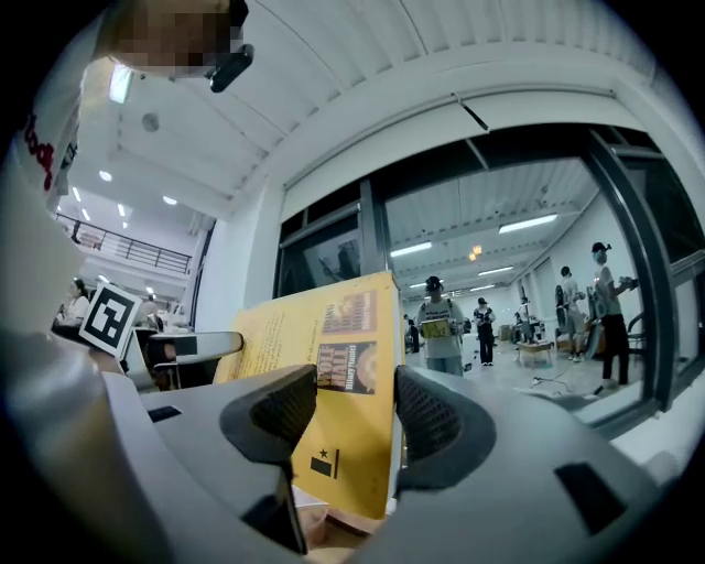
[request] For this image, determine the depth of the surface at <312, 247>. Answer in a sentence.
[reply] From the viewpoint of this photo, the surface at <312, 247> is 1283 mm away.
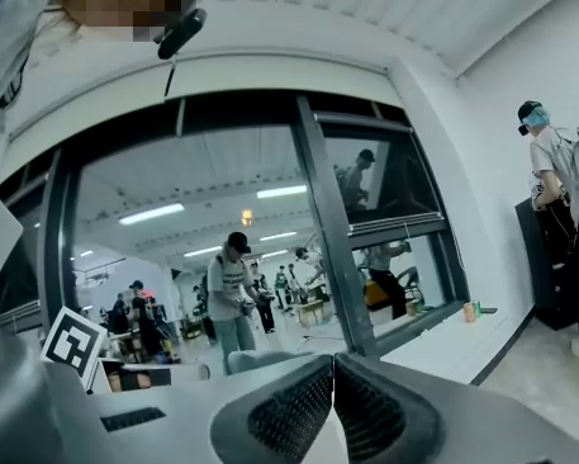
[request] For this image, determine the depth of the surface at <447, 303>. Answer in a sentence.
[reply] From the viewpoint of this photo, the surface at <447, 303> is 1090 mm away.
